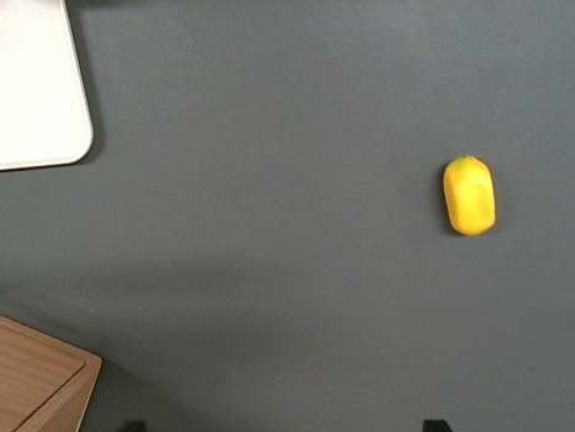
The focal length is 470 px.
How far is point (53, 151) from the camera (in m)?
0.50
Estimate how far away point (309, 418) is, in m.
0.60
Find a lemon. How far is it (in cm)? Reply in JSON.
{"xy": [470, 195], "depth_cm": 46.7}
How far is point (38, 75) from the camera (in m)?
0.48
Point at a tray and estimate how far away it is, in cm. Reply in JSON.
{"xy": [0, 86], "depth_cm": 48.3}
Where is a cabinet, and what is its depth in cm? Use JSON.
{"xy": [0, 415], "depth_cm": 43.2}
